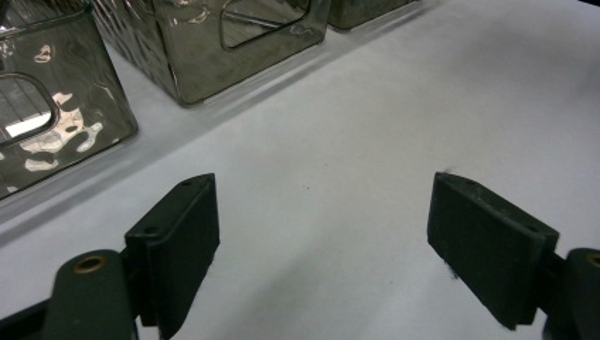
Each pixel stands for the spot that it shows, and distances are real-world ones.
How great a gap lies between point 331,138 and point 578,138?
0.188 meters

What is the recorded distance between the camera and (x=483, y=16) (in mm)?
350

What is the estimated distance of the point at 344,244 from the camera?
0.521ft

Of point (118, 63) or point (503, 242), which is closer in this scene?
point (503, 242)

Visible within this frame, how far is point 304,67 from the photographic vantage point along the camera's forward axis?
0.831ft

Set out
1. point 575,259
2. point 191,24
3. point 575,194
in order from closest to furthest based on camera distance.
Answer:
point 575,259, point 191,24, point 575,194

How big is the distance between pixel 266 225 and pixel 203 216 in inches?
3.22

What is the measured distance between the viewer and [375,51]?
0.916ft

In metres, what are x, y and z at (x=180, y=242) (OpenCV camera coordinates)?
(-0.027, 0.016, 0.069)

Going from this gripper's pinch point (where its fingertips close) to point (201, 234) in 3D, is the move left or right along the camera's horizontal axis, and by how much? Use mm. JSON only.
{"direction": "left", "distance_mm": 36}

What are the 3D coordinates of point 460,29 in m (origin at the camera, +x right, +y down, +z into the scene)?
(0.171, -0.150, 0.324)

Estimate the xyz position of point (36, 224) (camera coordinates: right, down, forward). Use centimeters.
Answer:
(-13.1, 2.7, 15.1)

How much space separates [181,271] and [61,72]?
12.6 cm

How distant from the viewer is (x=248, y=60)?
0.220 m

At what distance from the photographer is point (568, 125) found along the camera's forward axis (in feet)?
0.775

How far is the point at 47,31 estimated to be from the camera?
12.5cm

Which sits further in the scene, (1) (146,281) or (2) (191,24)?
(2) (191,24)

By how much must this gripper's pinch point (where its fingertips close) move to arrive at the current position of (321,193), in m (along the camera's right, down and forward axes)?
(0.003, 0.006, 0.064)

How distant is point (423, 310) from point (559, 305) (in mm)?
87

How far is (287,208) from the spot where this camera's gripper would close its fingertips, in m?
0.060

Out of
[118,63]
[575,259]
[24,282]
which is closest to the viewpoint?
[575,259]

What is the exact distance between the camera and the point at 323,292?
14.3 centimetres

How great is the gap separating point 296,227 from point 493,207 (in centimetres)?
10.2

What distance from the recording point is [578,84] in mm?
274

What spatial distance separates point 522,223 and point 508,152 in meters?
0.173

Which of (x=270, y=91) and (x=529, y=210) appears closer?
(x=529, y=210)

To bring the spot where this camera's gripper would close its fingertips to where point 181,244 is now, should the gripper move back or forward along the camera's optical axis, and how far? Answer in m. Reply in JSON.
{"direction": "back", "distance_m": 0.044}
